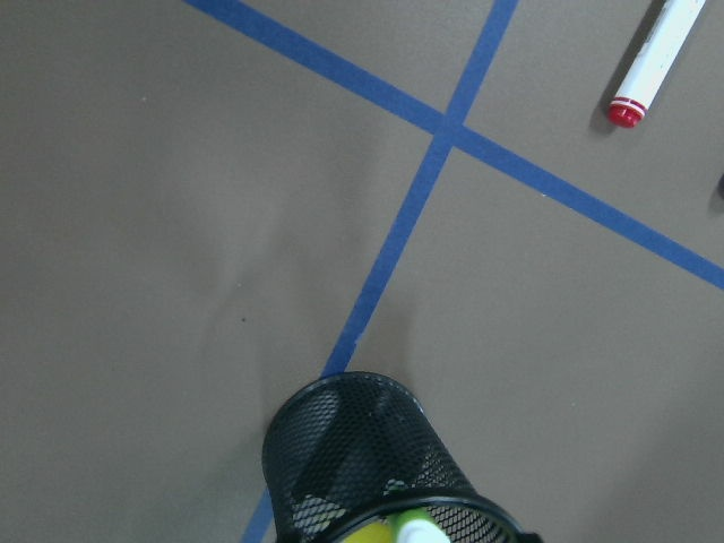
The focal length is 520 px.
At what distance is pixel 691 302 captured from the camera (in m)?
0.288

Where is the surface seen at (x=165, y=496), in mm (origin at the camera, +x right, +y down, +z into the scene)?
(-92, 106, 243)

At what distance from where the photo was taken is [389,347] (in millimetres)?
252

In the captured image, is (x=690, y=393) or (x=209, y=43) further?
(x=690, y=393)

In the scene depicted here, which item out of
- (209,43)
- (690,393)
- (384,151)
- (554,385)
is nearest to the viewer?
(209,43)

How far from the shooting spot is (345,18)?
8.29 inches

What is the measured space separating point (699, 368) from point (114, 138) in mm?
326

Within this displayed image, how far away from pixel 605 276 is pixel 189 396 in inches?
8.41

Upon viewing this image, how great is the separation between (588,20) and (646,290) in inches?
5.51

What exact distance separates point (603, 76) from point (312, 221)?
0.152m

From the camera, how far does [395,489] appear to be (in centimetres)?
17.4

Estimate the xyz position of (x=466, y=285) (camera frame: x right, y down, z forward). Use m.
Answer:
(0.051, 0.008, 0.253)

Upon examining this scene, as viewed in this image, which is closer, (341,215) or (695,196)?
(341,215)

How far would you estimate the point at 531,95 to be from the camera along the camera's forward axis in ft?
0.778

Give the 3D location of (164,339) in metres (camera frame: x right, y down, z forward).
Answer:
(-0.085, 0.030, 0.225)

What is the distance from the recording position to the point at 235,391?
0.239m

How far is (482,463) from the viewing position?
28.1 cm

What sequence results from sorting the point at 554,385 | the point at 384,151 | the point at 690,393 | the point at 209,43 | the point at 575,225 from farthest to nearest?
the point at 690,393 > the point at 554,385 > the point at 575,225 > the point at 384,151 > the point at 209,43

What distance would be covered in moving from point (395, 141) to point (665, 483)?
0.882ft

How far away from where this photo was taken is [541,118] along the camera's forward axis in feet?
0.791

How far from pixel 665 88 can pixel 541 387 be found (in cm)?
16.1

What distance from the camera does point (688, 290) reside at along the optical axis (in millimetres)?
285

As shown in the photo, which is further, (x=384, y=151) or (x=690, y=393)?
(x=690, y=393)
